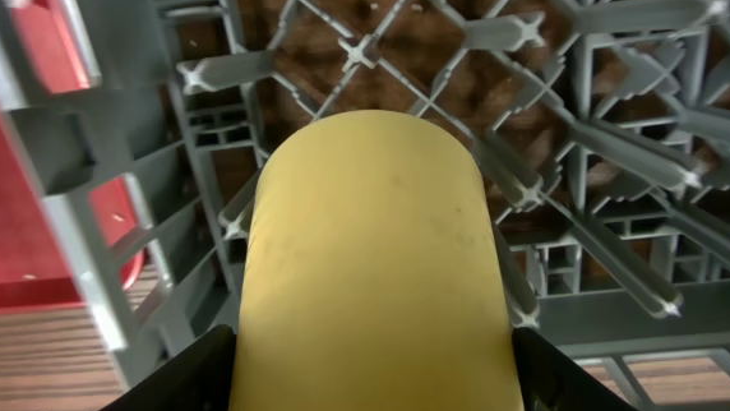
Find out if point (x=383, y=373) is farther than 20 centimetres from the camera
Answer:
No.
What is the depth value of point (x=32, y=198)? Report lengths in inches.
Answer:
About 9.9 inches.
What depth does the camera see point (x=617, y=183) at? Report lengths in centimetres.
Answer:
About 21.6 centimetres.
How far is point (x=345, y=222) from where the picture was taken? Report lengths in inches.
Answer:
About 3.3 inches.
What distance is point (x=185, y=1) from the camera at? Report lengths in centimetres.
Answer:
About 19.7 centimetres.
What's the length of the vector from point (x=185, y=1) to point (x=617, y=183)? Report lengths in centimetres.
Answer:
About 23.7 centimetres.
